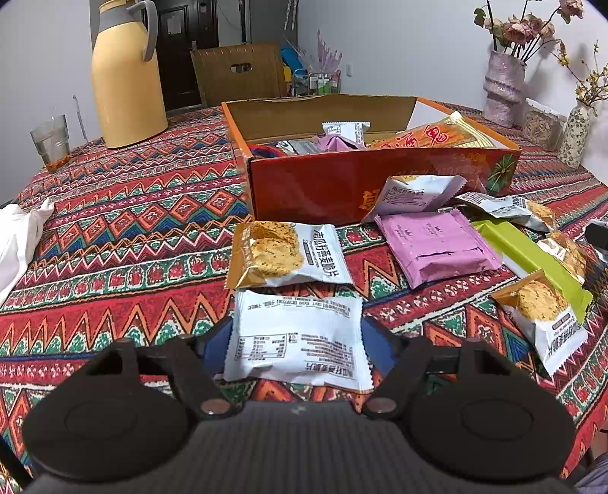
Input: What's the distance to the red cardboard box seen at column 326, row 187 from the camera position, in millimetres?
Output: 204 millimetres
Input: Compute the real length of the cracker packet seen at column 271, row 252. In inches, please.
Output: 3.0 inches
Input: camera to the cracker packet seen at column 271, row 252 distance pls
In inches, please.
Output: 7.2 inches
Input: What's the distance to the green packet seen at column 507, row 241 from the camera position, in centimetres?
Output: 19.6 centimetres
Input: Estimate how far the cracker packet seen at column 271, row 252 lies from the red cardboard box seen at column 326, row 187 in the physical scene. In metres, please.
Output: 0.064 metres
